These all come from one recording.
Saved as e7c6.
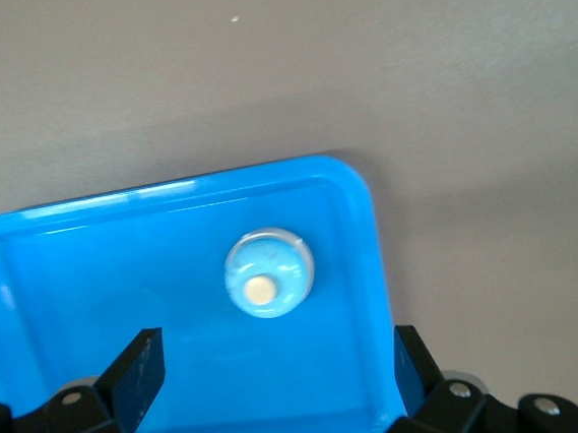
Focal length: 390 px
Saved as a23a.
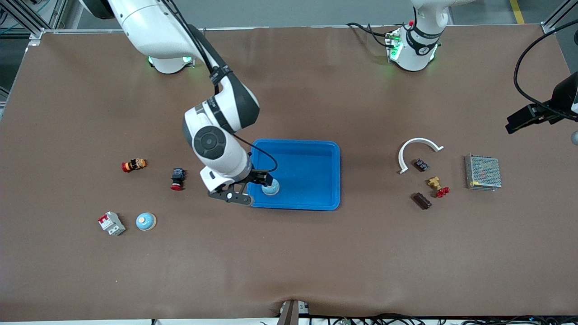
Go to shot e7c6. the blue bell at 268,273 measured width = 6 cm
